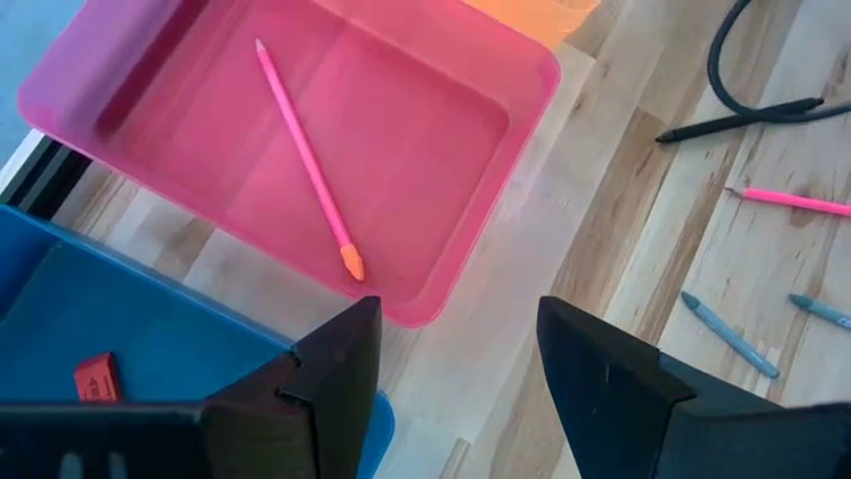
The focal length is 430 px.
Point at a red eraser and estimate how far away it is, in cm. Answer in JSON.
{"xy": [93, 377], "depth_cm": 26.4}
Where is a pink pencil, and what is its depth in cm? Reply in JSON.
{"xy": [309, 164], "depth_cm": 29.9}
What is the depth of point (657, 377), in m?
0.066
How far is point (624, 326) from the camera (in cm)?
30.6
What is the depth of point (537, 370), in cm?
29.6
